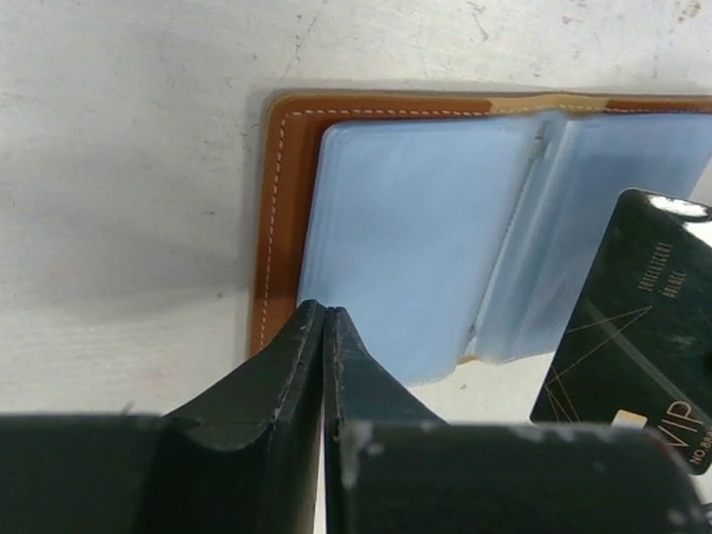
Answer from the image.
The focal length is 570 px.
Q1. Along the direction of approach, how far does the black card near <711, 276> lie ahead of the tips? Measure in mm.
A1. 9 millimeters

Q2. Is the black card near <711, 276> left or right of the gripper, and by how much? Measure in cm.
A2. right: 10.2 centimeters

